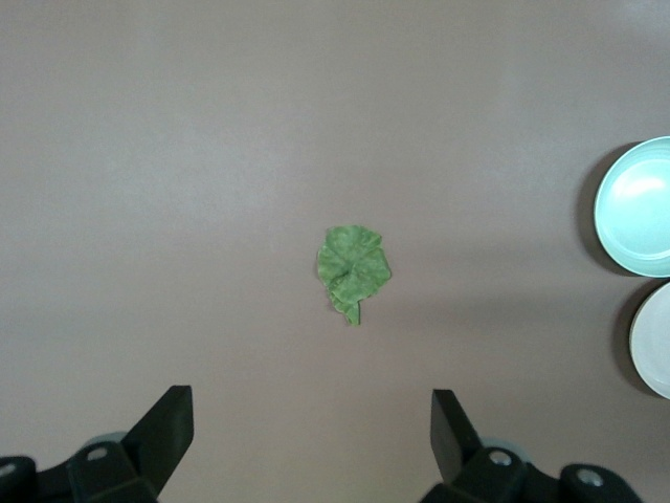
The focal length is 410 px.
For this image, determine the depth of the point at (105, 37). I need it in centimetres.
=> The point at (105, 37) sits about 57.0cm away.
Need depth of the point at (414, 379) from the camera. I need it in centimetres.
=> I'd say 62.5cm.
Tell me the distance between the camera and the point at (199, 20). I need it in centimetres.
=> Estimated at 56.7cm.
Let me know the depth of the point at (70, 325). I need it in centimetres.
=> It's about 61.9cm away.
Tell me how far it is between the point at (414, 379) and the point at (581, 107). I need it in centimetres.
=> The distance is about 46.8cm.
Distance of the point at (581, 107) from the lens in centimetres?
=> I'd say 57.7cm.
